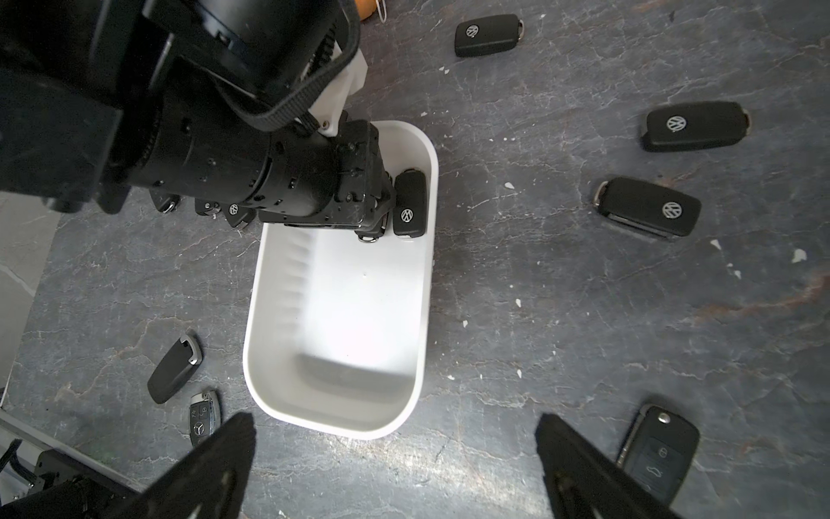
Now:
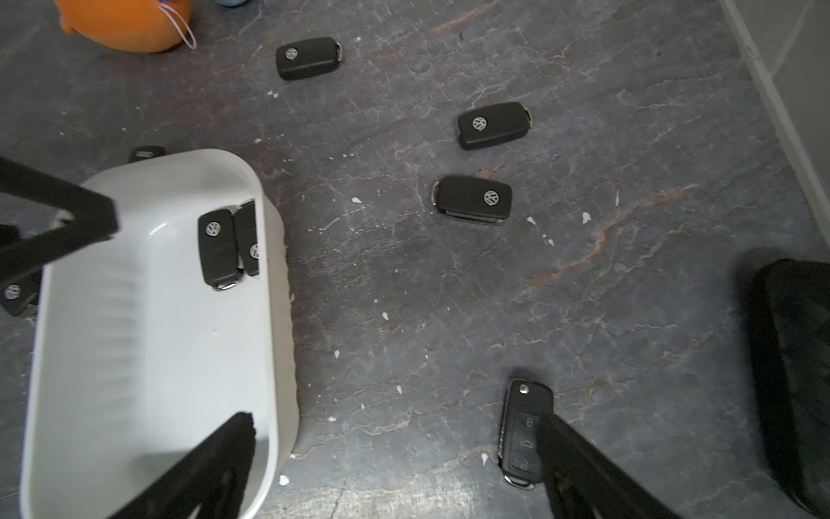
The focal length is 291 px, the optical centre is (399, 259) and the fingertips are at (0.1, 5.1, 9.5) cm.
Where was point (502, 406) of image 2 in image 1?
[629, 425]
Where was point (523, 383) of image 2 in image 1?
[664, 412]
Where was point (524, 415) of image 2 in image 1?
[657, 443]
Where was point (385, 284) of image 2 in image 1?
[524, 273]
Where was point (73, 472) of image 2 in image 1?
[265, 350]
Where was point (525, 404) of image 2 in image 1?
[661, 433]
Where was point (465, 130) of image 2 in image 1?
[654, 129]
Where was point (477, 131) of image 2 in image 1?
[671, 132]
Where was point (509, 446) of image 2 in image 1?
[631, 465]
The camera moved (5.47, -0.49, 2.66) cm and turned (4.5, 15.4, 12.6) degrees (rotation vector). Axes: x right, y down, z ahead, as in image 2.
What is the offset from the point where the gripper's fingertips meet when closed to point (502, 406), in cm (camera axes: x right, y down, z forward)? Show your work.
Same point in image 1: (629, 425)
Lens distortion: small
Without the rotation = (629, 425) rotated by (-4.5, -15.4, -12.6) degrees = (555, 385)
Disparity in x = 555 - 502 = 53 px
Pixels from centre = 555 - 399 = 156 px
Depth = (focal length * move right - pixels from centre * move ahead) / disparity = (291 * 5.47 - 156 * 2.66) / 53 = (1591.77 - 414.96) / 53 = 1176.81 / 53 = 22.2 cm
Right of the camera ~ 7.9 cm
Down from the camera ~ 10.5 cm
Offset = (right, down, depth) - fingertips = (7.9, 10.5, 22.2) - (0.1, 5.1, 9.5) = (7.8, 5.4, 12.7) cm
Would the fingertips close on that exact spot? no
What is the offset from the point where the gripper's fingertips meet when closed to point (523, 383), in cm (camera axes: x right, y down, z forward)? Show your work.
Same point in image 1: (664, 412)
Lens distortion: small
Without the rotation = (664, 412) rotated by (-4.5, -15.4, -12.6) degrees = (576, 365)
Disparity in x = 576 - 523 = 53 px
Pixels from centre = 576 - 399 = 177 px
Depth = (focal length * move right - pixels from centre * move ahead) / disparity = (291 * 5.47 - 177 * 2.66) / 53 = (1591.77 - 470.82) / 53 = 1120.95 / 53 = 21.2 cm
Right of the camera ~ 9.0 cm
Down from the camera ~ 8.4 cm
Offset = (right, down, depth) - fingertips = (9.0, 8.4, 21.2) - (0.1, 5.1, 9.5) = (8.9, 3.3, 11.7) cm
Would the fingertips close on that exact spot? no
